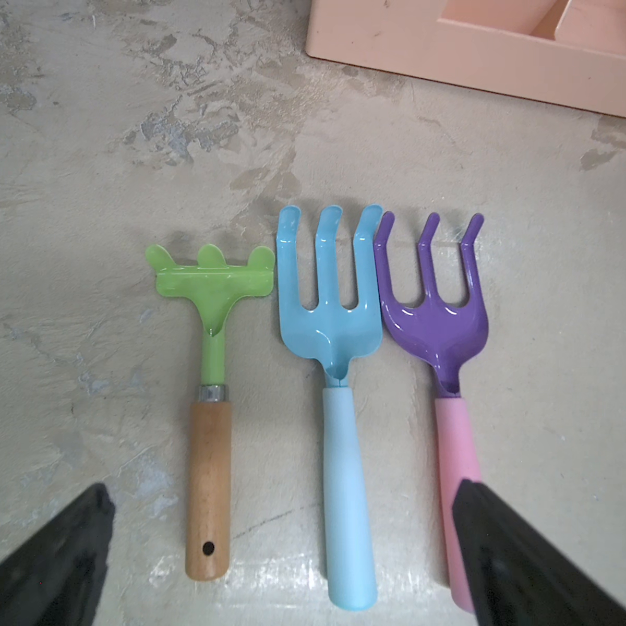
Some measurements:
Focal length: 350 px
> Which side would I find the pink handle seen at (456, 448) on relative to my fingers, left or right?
Should be right.
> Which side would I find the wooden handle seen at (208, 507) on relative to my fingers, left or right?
Should be left.
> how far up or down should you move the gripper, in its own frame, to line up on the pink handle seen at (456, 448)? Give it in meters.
The gripper's vertical error to the pink handle seen at (456, 448), expressed in its own frame, is 0.070 m down.
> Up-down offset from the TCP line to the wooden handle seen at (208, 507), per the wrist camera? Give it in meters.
Looks like 0.077 m down.
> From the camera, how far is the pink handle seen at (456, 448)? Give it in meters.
0.198 m from the camera.
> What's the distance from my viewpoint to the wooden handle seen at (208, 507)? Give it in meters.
The camera is 0.176 m from the wooden handle seen at (208, 507).
